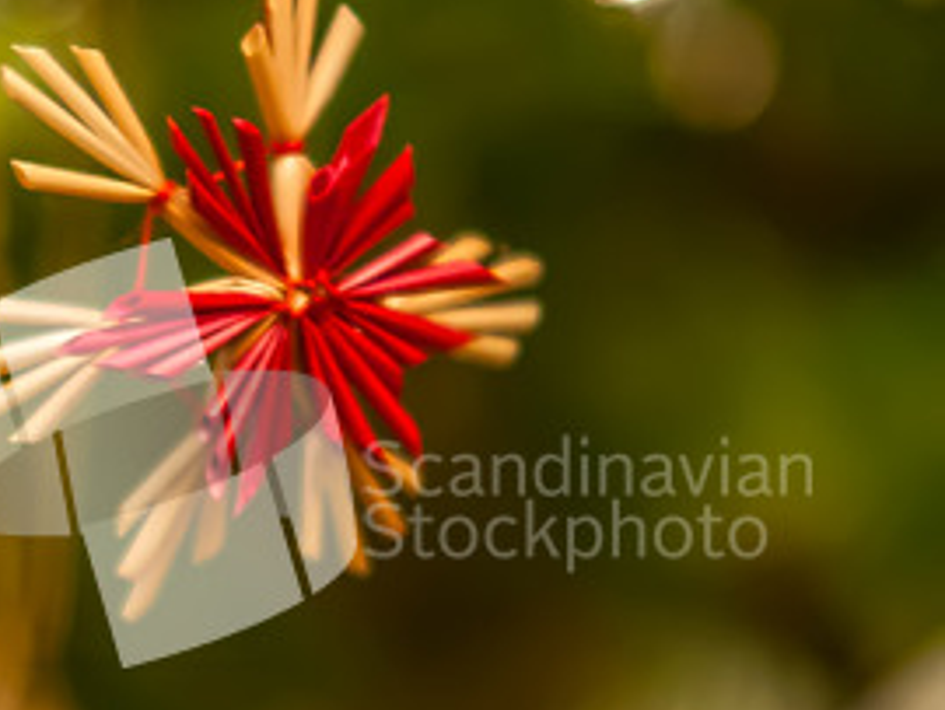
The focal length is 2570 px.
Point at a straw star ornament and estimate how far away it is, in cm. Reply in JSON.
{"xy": [271, 278], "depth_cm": 25.6}
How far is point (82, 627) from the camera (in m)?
0.404
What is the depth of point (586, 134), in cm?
39.8
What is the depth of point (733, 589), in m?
0.407
